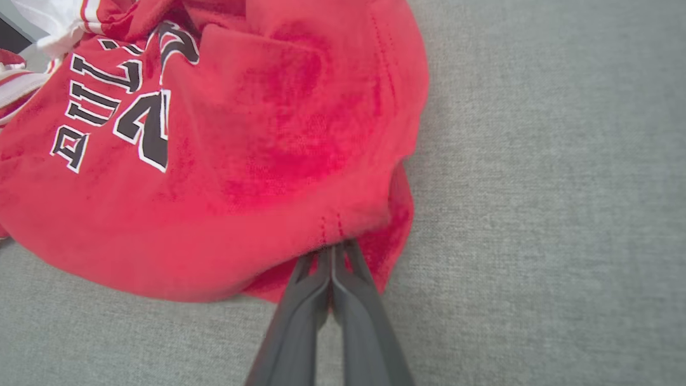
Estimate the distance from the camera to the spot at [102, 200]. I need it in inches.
6.6 inches.
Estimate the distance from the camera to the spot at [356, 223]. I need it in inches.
3.8 inches.
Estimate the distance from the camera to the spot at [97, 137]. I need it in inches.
7.3 inches.
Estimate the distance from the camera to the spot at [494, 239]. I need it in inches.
4.5 inches.
